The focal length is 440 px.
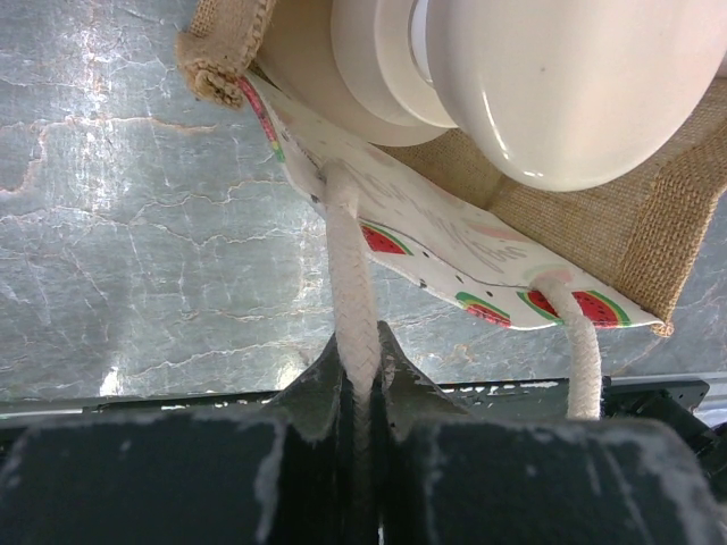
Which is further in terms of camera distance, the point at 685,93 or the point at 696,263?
the point at 696,263

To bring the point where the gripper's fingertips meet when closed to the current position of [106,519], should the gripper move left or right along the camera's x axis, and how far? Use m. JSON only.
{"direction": "left", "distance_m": 0.016}

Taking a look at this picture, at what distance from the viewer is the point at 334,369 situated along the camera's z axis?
10.0 centimetres

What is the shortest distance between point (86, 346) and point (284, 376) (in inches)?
5.07

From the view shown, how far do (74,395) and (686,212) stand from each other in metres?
0.351

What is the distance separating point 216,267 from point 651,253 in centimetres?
23.2

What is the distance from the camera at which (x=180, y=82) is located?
0.729 feet

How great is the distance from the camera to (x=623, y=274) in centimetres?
20.1

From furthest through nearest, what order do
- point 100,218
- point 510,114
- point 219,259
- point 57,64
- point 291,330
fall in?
point 291,330 > point 219,259 > point 100,218 > point 57,64 > point 510,114

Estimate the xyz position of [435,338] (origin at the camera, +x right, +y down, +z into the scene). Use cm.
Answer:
(5.3, 5.5, 36.2)

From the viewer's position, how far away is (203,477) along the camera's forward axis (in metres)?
0.032

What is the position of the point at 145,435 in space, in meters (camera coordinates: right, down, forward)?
(-0.017, 0.013, 0.034)

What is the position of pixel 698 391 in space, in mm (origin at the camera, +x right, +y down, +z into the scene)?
(398, 145, 532)

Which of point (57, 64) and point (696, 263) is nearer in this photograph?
point (57, 64)

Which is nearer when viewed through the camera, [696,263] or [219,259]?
[219,259]

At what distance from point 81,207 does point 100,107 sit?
54 mm

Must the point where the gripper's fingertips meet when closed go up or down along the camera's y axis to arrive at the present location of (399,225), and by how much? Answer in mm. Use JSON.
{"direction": "up", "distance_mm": 36}

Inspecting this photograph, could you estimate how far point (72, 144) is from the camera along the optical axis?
0.717ft

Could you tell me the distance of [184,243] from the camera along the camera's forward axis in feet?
0.852

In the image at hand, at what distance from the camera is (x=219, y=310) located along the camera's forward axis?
0.287m

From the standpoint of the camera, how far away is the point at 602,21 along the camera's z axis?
0.059m

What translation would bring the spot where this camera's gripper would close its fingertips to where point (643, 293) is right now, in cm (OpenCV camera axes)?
(12.2, -1.0, 4.3)

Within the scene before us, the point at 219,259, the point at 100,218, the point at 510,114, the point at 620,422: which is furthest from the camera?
the point at 219,259

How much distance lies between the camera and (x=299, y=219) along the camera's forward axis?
0.276m

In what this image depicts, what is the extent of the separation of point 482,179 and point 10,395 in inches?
12.60

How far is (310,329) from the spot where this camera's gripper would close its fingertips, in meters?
0.174

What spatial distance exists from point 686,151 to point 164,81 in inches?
9.68
